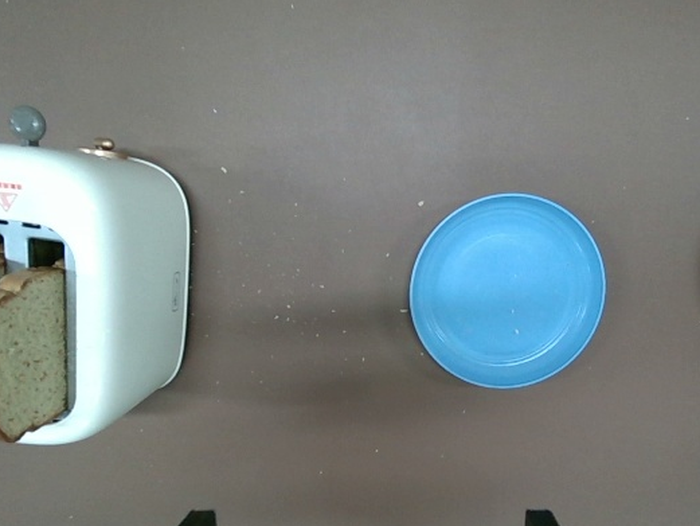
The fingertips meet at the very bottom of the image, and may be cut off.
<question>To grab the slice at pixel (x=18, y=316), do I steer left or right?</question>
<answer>left</answer>
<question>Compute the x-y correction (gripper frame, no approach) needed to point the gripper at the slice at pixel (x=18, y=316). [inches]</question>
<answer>left 9.4in, up 2.0in</answer>
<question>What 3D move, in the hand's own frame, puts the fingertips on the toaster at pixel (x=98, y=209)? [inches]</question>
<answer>left 8.2in, up 4.9in, forward 8.4in</answer>
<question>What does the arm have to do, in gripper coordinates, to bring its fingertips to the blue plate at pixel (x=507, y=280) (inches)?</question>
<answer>right 4.5in, up 2.9in, forward 15.2in</answer>
